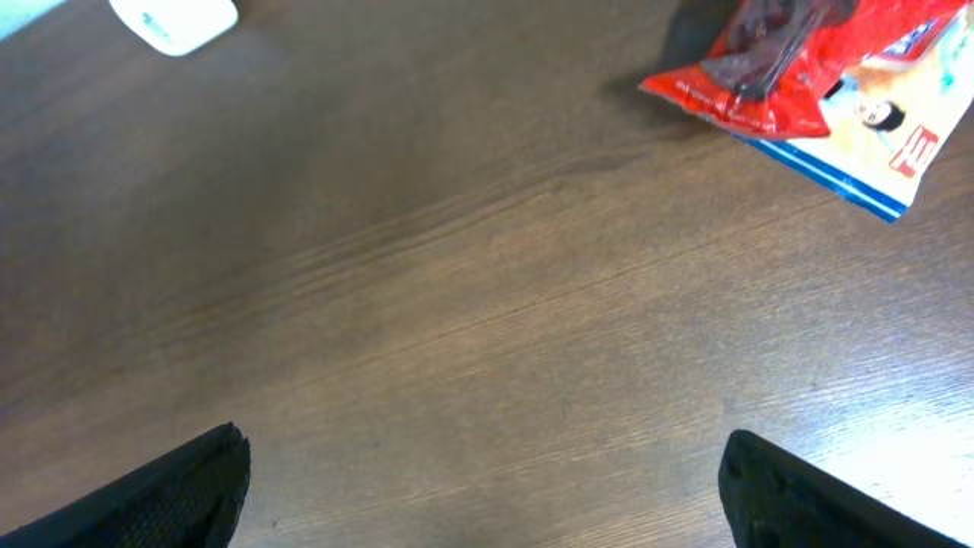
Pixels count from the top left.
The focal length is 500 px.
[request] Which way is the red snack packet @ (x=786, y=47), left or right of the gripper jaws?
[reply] right
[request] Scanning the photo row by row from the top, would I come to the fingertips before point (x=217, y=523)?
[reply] yes
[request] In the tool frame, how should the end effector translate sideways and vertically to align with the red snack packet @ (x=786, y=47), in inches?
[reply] right 6.2 and up 2.8
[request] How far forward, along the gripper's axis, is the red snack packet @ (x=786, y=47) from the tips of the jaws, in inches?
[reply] 8.4
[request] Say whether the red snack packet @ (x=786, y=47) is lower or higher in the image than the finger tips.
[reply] higher
